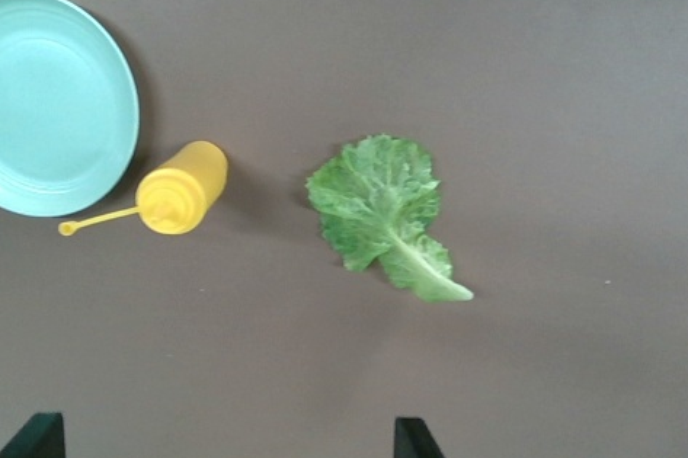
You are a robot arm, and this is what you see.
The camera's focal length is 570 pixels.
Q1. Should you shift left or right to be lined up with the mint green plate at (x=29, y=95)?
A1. Left.

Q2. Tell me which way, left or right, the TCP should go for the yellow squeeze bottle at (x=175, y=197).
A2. Left.

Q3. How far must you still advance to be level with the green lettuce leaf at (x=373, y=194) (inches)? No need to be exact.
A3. 13 in.

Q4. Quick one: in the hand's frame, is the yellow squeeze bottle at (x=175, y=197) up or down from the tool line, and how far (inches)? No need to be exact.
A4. 2 in up.

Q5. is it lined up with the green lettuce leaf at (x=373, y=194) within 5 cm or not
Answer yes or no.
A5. No.

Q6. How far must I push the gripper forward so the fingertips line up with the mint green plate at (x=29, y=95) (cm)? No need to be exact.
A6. 37 cm.

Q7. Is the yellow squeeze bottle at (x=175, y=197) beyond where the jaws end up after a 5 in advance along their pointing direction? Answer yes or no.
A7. Yes.

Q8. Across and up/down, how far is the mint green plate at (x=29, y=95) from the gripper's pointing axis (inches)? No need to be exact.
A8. 8 in left / 5 in up.

